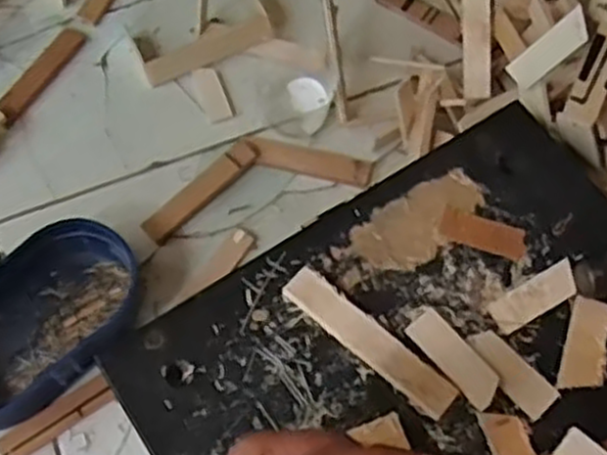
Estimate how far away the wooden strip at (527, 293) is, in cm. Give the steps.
Endpoints: (494, 321), (573, 274)
Actual size ≈ 4.7 cm
Size in pixels = √((573 − 494)² + (321 − 274)²) = 92 px
Focal length ≈ 780 px
Depth = focal length × actual size ÷ size in pixels = 780 × 4.7 ÷ 92 = 39.8 cm
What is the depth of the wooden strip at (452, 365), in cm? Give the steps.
Endpoints: (416, 318), (492, 400)
Actual size ≈ 5.6 cm
Size in pixels = √((492 − 416)² + (400 − 318)²) = 112 px
Depth = focal length × actual size ÷ size in pixels = 780 × 5.6 ÷ 112 = 39.0 cm
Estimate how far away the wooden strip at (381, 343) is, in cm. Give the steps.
Endpoints: (293, 278), (448, 409)
Actual size ≈ 10.1 cm
Size in pixels = √((448 − 293)² + (409 − 278)²) = 203 px
Depth = focal length × actual size ÷ size in pixels = 780 × 10.1 ÷ 203 = 38.8 cm
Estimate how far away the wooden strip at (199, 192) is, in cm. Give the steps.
Endpoints: (148, 236), (253, 144)
Actual size ≈ 10.0 cm
Size in pixels = √((253 − 148)² + (236 − 144)²) = 140 px
Depth = focal length × actual size ÷ size in pixels = 780 × 10.0 ÷ 140 = 55.7 cm
